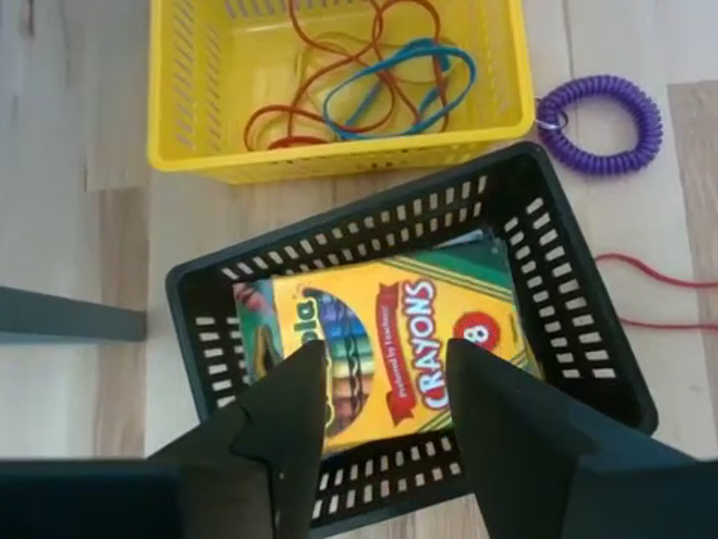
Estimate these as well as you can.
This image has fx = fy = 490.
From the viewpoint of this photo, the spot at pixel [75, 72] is 27.3 cm away.
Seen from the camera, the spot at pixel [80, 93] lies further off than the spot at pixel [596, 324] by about 9.5 cm.
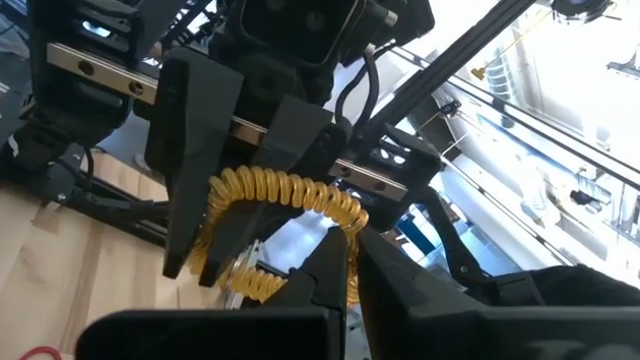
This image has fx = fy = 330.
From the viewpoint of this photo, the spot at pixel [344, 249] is 8.6 cm away.
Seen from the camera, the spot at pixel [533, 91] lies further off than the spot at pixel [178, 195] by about 333.7 cm.
